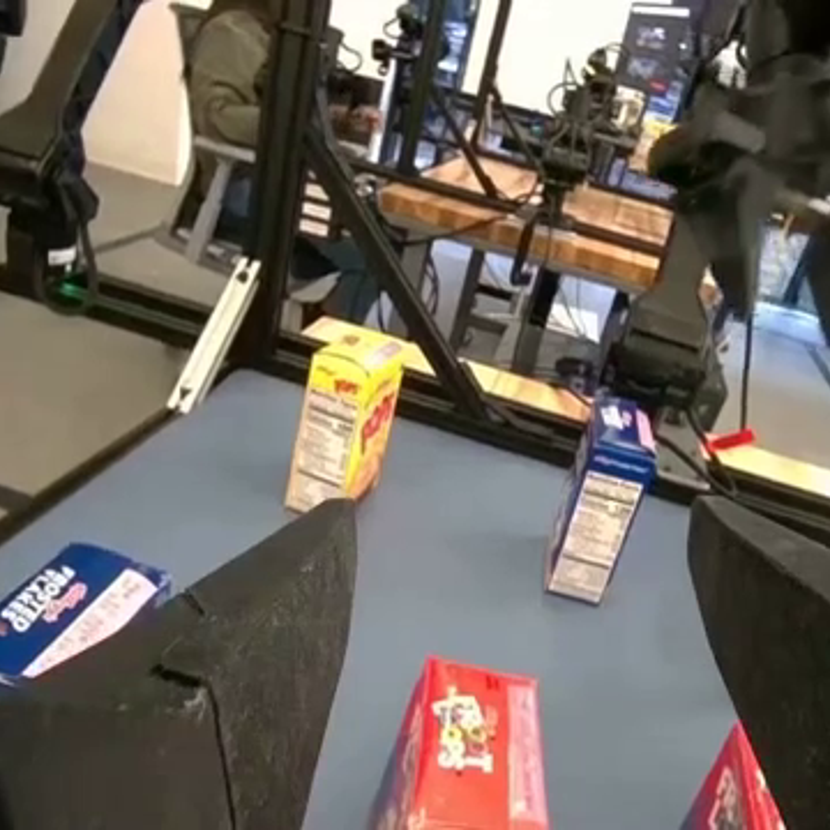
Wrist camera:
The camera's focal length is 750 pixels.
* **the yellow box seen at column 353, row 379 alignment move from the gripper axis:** 85 mm to the left; 97 mm down.
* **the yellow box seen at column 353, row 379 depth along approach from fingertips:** 365 mm.
